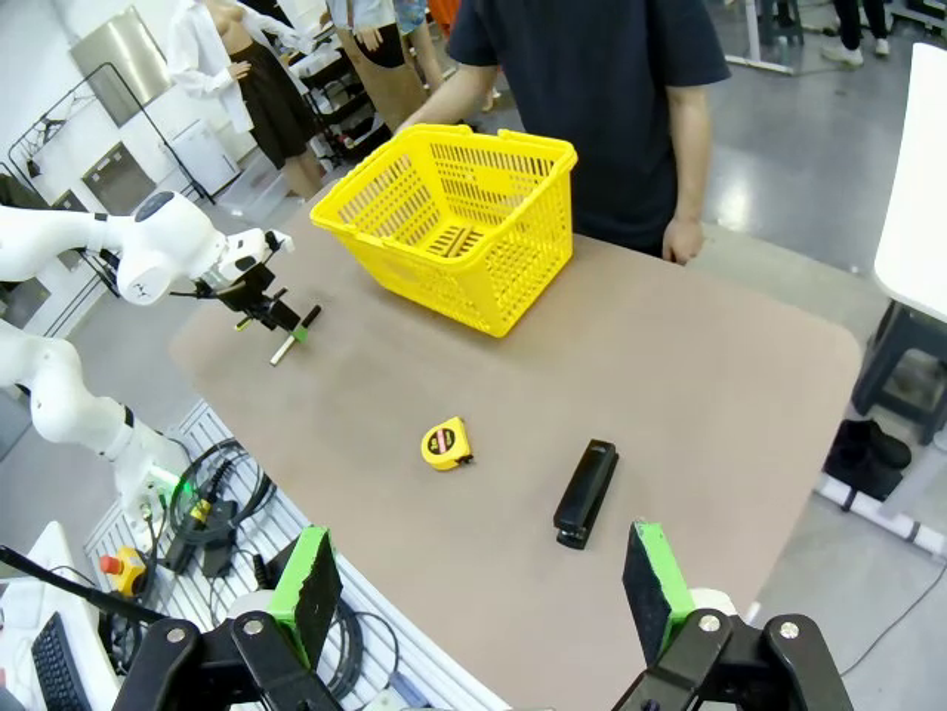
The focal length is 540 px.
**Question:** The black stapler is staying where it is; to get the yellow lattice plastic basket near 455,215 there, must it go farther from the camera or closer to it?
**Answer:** closer

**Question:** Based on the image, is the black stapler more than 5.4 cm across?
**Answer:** no

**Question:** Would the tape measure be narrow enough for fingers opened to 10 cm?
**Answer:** yes

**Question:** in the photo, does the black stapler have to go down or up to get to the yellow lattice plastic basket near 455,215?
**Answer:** up

